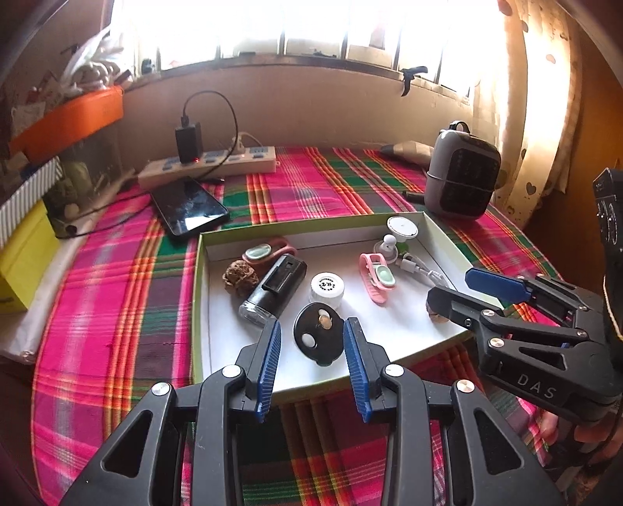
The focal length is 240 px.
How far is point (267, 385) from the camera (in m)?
0.079
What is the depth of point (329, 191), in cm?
34.5
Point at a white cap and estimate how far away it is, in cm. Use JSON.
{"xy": [327, 285], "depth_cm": 18.9}
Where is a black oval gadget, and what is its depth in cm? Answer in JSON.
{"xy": [319, 327], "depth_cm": 15.4}
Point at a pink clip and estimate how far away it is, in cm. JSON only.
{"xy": [373, 264], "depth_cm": 21.2}
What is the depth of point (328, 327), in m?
0.155
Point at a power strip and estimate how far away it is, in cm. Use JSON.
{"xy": [256, 160], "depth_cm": 36.5}
